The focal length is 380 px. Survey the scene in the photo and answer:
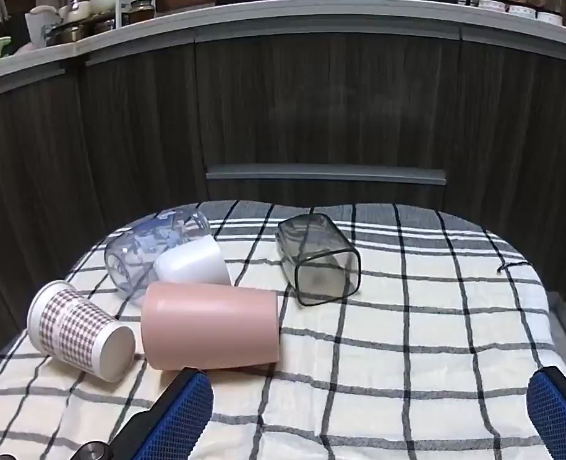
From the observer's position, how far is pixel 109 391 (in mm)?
286

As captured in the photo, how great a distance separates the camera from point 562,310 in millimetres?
862

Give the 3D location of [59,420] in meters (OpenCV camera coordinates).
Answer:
(-0.202, 0.150, 0.255)

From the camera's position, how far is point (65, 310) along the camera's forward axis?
0.959ft

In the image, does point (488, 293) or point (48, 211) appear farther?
point (48, 211)

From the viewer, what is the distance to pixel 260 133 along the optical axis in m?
0.886

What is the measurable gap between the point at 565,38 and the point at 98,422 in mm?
992

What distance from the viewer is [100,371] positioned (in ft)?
0.898

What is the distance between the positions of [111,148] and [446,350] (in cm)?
99.5

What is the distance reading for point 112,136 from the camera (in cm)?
96.9

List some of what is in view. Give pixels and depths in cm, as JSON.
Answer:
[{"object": "counter", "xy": [364, 17], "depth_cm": 70.5}]

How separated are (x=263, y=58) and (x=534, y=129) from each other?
64.0cm

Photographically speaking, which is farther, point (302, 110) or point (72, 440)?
point (302, 110)

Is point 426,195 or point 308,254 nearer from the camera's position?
point 308,254

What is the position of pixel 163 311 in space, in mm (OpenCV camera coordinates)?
(-92, 59, 276)

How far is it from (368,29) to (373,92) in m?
0.142

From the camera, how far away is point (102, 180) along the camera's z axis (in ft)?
3.412

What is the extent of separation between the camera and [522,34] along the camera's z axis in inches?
24.64
